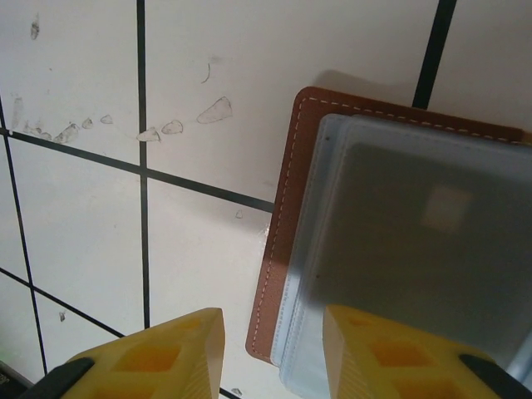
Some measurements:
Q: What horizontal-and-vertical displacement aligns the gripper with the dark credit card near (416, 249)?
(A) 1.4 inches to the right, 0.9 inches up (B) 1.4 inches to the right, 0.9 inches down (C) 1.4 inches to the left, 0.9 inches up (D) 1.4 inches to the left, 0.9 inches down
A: A
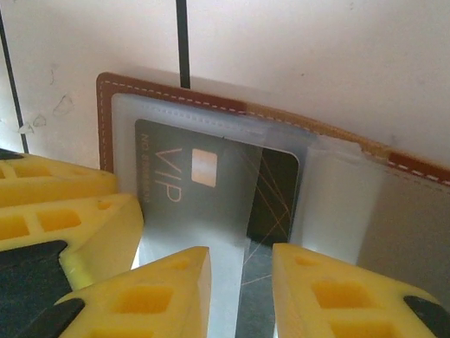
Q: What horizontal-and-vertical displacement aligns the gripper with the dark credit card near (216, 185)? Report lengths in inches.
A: 0.3 inches to the left, 0.5 inches up.
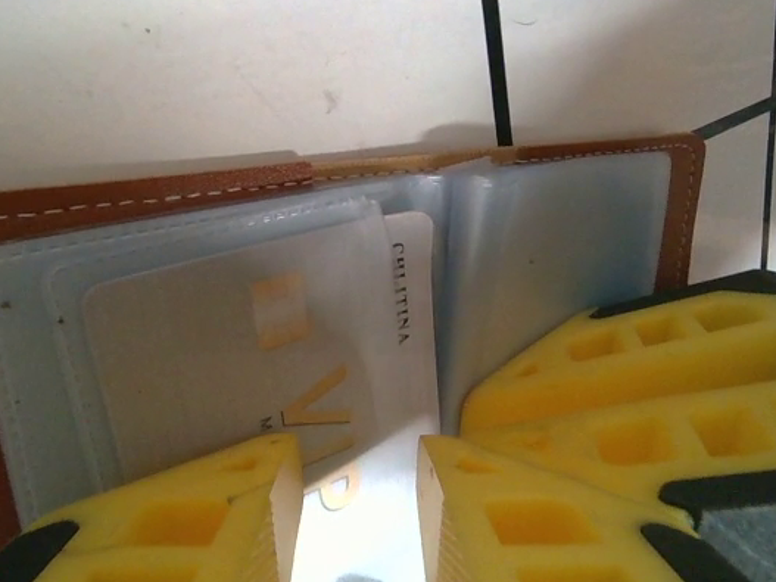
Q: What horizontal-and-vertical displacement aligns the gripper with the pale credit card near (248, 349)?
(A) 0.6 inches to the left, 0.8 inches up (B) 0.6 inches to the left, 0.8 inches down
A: A
